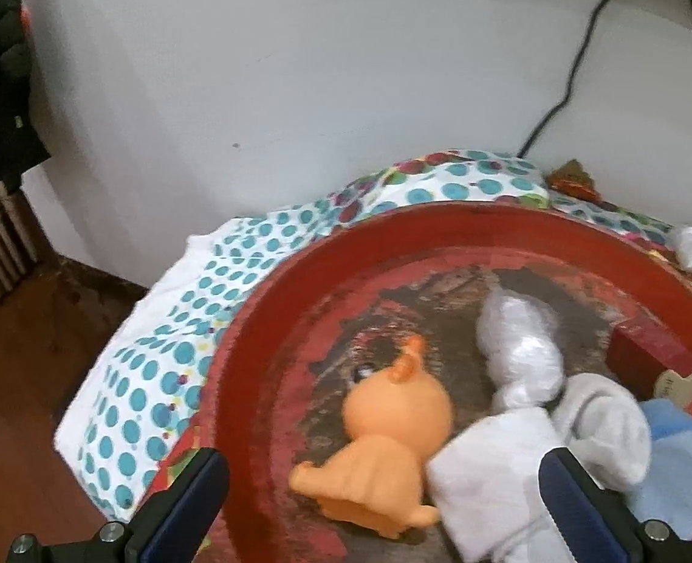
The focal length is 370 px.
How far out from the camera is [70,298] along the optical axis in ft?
3.806

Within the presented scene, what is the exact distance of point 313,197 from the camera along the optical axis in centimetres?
59.0

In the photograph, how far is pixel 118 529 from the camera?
2.29 inches

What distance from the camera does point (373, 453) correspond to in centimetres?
12.3

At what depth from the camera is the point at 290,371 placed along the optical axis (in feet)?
0.698

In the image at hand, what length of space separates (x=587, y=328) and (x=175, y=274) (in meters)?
0.563

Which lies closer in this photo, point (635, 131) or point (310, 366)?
point (310, 366)

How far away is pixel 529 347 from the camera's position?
0.162m

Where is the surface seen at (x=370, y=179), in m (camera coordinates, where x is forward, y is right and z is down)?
(0.493, 0.030, -0.138)

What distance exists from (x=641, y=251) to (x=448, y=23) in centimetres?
30.8

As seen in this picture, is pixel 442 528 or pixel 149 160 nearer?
pixel 442 528

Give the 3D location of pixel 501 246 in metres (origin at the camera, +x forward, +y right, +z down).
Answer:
(0.284, 0.124, -0.031)

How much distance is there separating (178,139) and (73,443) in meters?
0.559

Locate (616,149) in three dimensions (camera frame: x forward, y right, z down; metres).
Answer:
(0.318, 0.288, -0.161)

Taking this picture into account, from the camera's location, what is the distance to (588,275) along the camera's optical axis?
0.833 ft

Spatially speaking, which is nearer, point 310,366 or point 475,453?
point 475,453

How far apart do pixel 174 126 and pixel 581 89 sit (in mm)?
664

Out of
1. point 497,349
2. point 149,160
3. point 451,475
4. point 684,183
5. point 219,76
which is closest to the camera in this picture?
point 451,475

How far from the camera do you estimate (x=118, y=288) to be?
4.295ft

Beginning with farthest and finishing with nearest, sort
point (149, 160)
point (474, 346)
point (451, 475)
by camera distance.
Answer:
point (149, 160)
point (474, 346)
point (451, 475)

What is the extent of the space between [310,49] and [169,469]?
485mm

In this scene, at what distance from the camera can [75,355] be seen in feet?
3.862

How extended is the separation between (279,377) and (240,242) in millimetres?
404
